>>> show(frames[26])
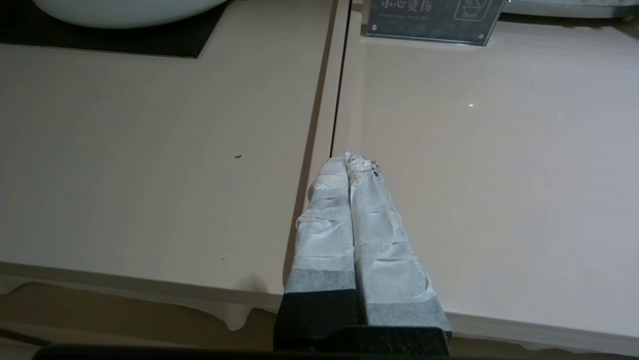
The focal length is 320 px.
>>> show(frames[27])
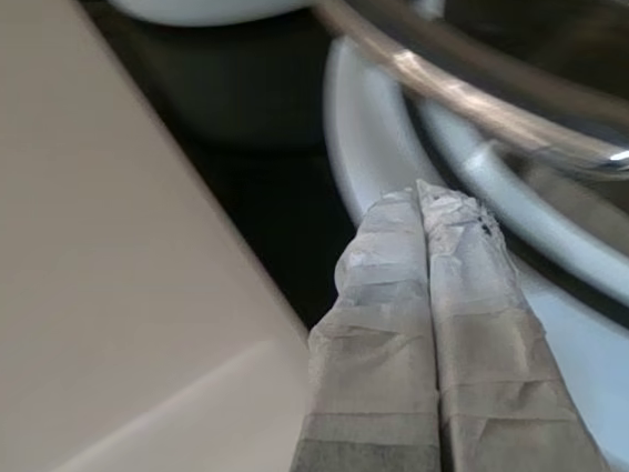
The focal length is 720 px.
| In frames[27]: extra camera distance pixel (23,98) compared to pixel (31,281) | 0.147 m |
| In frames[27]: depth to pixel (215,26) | 0.525 m |
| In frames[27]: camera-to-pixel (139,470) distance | 0.283 m |
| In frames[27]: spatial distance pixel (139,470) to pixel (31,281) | 0.149 m |
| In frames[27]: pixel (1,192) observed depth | 0.459 m |
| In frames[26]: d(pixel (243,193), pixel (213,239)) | 0.048 m |
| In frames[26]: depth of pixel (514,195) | 0.272 m |
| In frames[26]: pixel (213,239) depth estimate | 0.254 m |
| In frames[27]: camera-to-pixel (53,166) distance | 0.460 m |
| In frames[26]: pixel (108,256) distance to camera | 0.244 m |
